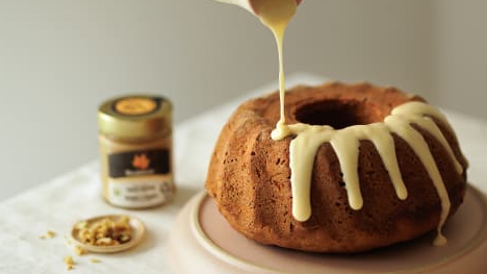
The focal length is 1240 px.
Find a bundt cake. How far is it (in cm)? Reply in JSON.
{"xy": [337, 168], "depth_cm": 102.1}
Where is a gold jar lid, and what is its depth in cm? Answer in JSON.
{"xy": [135, 117], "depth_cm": 115.6}
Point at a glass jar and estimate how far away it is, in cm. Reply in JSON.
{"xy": [136, 151], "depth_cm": 115.8}
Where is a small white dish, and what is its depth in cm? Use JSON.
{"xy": [109, 248], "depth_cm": 108.4}
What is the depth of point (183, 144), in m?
1.332
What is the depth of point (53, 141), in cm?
147.6
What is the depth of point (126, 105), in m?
1.189
